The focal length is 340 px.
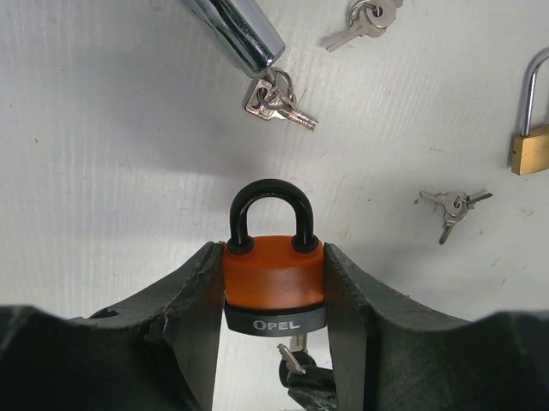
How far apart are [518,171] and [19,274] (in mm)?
312

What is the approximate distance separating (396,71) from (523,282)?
241 millimetres

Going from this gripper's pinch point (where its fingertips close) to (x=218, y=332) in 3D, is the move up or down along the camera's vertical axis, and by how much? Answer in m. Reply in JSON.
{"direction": "down", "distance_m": 0.027}

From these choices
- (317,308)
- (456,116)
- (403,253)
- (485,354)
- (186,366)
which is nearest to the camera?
(485,354)

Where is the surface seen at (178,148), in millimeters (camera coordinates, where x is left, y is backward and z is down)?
(49, -173, -31)

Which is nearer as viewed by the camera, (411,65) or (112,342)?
(112,342)

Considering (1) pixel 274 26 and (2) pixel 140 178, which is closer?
(1) pixel 274 26

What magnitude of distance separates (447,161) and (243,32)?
15.2cm

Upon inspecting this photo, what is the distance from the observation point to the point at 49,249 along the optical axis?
18.5cm

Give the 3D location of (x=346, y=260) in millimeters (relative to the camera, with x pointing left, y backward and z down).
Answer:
(-25, -117, 18)

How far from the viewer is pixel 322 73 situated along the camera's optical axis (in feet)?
0.555

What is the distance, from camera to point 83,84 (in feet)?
0.489

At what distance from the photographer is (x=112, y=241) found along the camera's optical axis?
19.0 cm

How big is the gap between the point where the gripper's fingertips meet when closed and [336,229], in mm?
83

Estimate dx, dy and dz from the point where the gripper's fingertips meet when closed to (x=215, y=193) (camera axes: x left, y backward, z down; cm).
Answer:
(3.3, -4.0, -2.7)

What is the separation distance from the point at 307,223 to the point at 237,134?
0.240 feet

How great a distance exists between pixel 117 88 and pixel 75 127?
2.8cm

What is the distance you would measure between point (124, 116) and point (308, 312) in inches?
4.84

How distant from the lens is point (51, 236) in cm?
18.1

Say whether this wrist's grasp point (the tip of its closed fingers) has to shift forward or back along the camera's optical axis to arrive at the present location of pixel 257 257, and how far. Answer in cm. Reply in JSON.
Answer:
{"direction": "back", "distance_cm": 1.9}

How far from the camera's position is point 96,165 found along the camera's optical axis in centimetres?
16.8

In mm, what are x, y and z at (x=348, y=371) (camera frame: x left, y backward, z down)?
(-20, -92, 45)

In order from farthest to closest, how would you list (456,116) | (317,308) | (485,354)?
(456,116), (317,308), (485,354)

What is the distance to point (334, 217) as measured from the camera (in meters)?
0.217

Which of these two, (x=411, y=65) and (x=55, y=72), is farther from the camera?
(x=411, y=65)

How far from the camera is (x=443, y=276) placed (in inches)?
10.62

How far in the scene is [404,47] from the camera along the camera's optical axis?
6.75 inches
